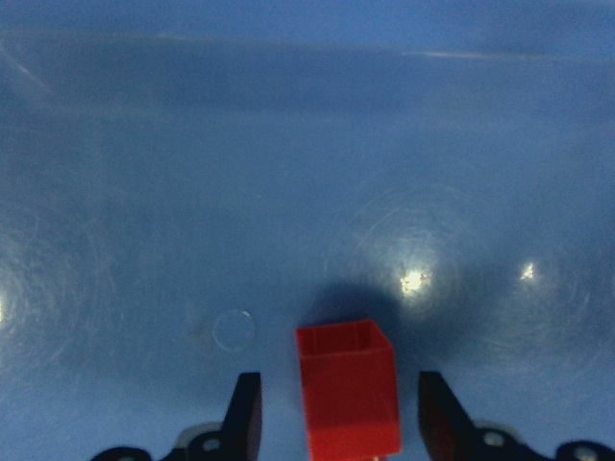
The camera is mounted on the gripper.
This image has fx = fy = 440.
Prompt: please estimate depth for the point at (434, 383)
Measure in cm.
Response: 14.4

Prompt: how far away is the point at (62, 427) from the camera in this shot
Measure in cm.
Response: 16.9

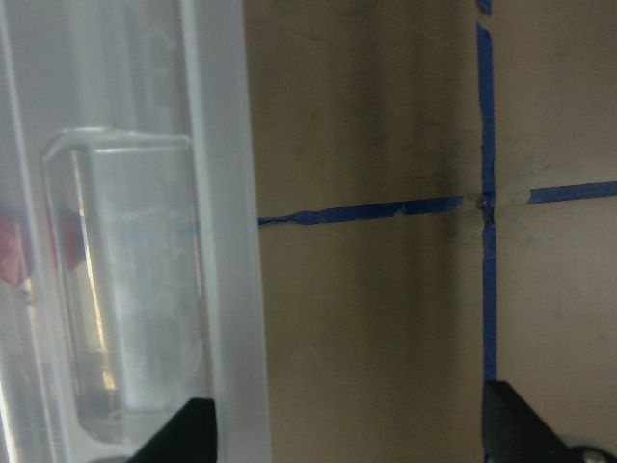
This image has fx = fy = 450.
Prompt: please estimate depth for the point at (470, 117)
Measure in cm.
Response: 29.6

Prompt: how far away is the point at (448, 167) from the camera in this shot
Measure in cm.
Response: 30.1

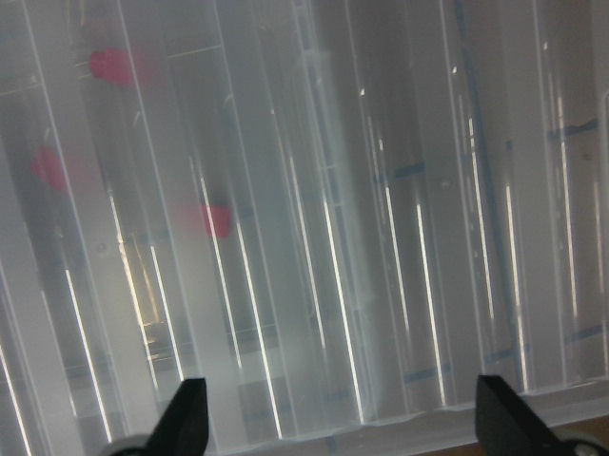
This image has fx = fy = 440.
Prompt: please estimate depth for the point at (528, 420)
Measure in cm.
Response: 11.5

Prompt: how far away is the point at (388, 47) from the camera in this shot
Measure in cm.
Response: 30.2

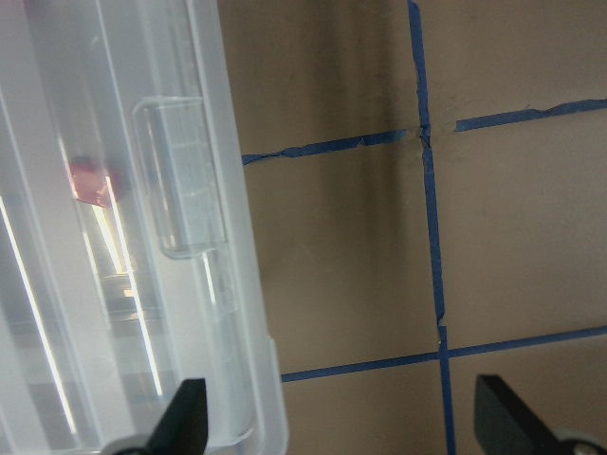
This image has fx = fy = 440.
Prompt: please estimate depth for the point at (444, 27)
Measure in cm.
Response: 38.5

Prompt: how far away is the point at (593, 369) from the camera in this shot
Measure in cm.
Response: 48.2

